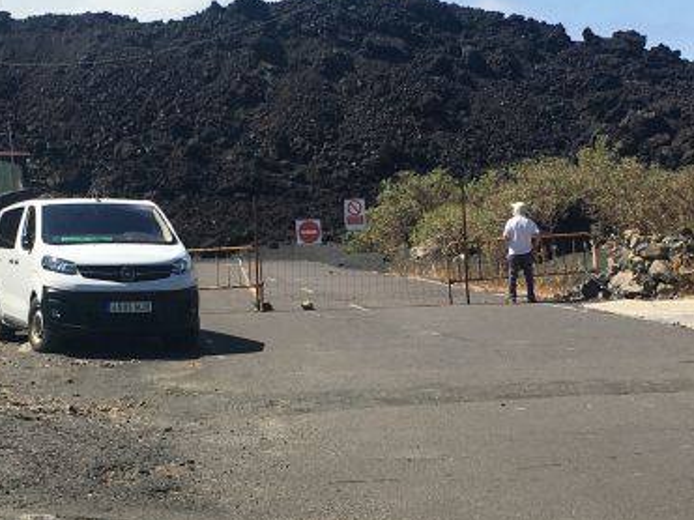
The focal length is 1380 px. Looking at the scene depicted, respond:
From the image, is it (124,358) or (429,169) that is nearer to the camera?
(124,358)

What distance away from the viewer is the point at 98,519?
6.87 meters

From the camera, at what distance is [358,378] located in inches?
494

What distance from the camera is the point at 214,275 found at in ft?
109

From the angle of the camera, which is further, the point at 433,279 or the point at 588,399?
the point at 433,279

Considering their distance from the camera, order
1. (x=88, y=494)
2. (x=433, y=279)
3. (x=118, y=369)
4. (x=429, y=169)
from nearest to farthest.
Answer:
(x=88, y=494)
(x=118, y=369)
(x=433, y=279)
(x=429, y=169)

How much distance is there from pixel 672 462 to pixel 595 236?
62.0 feet

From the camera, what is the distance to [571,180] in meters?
37.3

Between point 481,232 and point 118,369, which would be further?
point 481,232

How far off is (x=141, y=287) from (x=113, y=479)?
6.79 metres

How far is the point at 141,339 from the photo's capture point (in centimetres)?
1620

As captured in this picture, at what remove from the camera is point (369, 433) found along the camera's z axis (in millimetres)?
9712

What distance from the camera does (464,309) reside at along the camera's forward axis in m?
20.2

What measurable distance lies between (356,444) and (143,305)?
5.71 metres

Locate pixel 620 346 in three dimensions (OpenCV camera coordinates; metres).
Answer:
(2.89, 0.93, 14.91)

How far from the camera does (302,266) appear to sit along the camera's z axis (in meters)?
40.7

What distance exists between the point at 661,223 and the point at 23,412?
2217cm

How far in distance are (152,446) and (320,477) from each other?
1475mm

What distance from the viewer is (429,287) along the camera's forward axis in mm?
29501

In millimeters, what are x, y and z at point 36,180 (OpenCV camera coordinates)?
(-16687, -4282, 72938)

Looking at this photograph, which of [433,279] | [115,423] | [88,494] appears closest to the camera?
[88,494]

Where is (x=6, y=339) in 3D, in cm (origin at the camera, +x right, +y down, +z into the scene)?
(-409, 96, 1628)

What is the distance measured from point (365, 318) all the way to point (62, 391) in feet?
24.6
